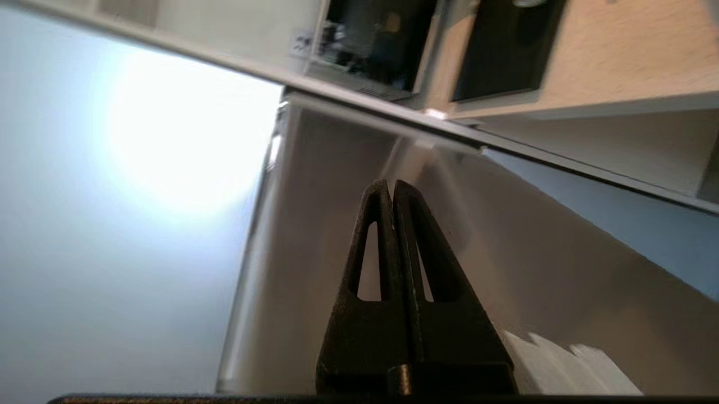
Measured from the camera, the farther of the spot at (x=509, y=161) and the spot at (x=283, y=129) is the spot at (x=509, y=161).
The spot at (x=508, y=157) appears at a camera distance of eight hundred two millimetres.
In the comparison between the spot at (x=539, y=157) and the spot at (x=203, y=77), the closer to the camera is the spot at (x=203, y=77).
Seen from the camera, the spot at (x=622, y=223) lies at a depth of eight hundred fifty-six millimetres.
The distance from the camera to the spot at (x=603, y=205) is eight hundred forty-four millimetres.
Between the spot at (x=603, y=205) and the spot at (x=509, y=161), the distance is two hundred sixty-three millimetres.
